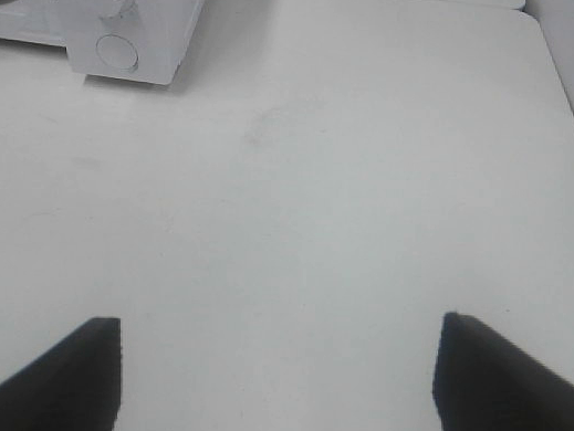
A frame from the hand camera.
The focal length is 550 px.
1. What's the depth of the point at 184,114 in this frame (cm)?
About 51.2 cm.
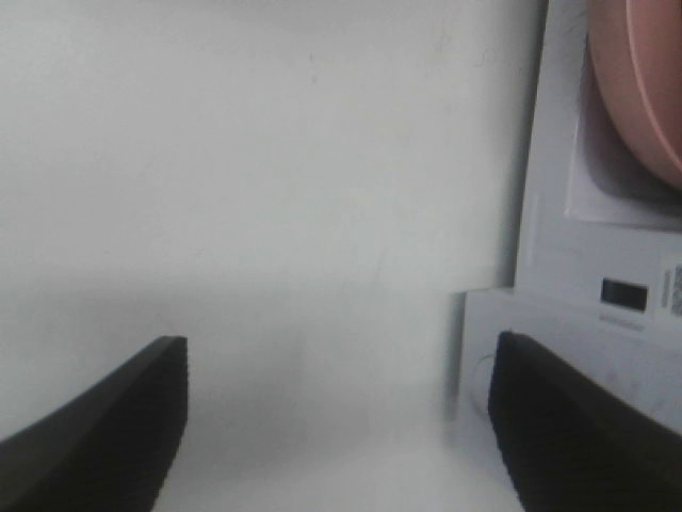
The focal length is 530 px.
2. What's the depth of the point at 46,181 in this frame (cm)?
About 20.4 cm.
